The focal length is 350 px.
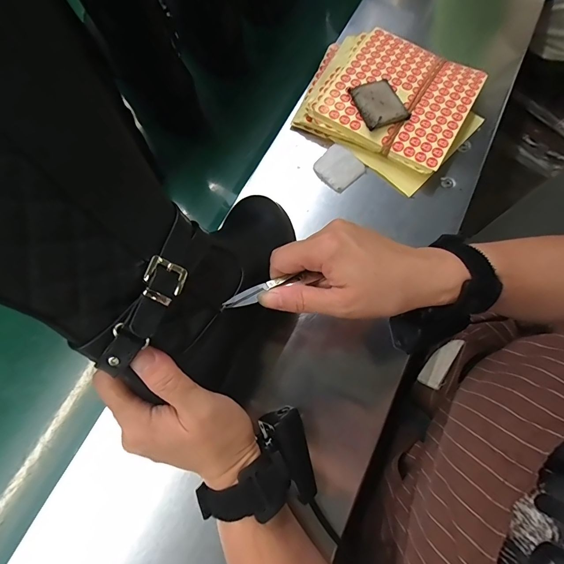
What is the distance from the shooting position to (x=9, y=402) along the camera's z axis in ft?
1.162

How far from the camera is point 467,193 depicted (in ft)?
1.337

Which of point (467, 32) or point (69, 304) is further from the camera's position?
point (467, 32)

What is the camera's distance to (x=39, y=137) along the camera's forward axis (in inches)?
6.49

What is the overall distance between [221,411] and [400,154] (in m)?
0.339

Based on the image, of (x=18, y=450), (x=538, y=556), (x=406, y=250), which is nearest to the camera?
(x=538, y=556)

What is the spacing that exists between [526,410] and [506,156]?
807mm

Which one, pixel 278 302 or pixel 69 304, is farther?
pixel 278 302

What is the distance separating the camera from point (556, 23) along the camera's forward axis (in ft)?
2.117

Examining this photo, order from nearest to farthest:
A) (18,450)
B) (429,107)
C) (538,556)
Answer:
(538,556), (18,450), (429,107)

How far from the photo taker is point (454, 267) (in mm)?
253

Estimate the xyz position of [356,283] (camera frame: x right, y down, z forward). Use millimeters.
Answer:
(51, 1, 236)

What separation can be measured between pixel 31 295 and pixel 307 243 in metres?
0.166

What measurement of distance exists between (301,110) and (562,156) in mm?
652

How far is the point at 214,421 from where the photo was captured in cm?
21.9

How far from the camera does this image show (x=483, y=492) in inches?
7.56

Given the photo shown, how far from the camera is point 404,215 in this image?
409 millimetres

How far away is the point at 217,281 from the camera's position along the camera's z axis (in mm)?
259

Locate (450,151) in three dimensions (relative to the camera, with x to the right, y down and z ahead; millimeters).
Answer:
(196, -152, 402)

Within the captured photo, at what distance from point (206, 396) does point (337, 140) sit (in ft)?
1.100

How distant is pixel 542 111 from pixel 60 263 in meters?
0.894

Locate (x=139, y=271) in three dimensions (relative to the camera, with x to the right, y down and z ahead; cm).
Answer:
(-8.6, -0.6, 21.0)

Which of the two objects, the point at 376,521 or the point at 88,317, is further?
the point at 376,521
